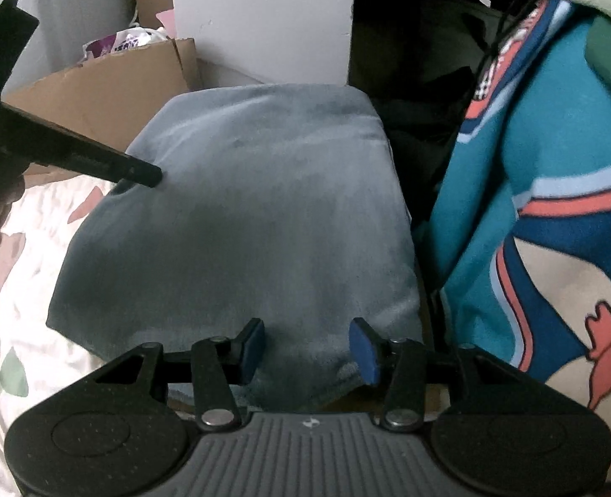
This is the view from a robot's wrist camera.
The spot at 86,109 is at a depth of 0.39 metres.
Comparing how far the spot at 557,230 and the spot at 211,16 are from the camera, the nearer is the spot at 557,230.
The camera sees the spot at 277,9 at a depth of 0.31 metres.
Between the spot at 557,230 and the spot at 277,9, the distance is 0.39 metres.
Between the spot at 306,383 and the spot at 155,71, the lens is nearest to the spot at 306,383.
